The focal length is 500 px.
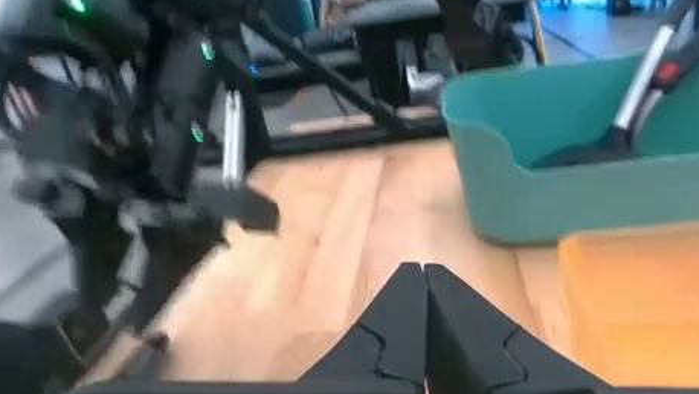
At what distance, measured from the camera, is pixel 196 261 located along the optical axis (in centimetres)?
32.8

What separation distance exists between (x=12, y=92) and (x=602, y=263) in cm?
36.1

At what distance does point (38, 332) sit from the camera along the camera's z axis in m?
0.364

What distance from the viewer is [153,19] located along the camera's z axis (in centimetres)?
33.2

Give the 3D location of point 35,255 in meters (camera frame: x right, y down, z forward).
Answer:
(-1.512, 0.285, 2.482)

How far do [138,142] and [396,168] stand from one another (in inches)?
15.45

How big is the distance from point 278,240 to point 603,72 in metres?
0.377

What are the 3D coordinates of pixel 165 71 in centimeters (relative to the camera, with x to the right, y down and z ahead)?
(-12.0, -8.2, 33.2)

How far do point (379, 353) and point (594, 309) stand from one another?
1.005 ft

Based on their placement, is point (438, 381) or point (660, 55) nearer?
point (438, 381)

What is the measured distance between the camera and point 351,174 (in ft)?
2.141

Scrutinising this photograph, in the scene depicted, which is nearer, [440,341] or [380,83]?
[440,341]

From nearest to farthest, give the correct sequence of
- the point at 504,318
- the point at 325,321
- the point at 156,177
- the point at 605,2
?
1. the point at 504,318
2. the point at 156,177
3. the point at 325,321
4. the point at 605,2

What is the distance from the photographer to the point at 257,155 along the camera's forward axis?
761 millimetres

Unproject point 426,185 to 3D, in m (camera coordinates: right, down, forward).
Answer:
(0.091, -0.013, 0.577)

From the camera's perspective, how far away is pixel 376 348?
6.7 centimetres

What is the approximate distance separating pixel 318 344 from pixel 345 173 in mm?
332

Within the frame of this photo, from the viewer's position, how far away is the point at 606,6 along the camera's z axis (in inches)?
185.79

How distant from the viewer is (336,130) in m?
0.797

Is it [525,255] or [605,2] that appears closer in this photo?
[525,255]

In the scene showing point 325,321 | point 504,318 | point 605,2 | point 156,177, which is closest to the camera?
point 504,318

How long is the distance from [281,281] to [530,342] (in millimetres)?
396

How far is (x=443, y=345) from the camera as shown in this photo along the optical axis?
0.261 feet
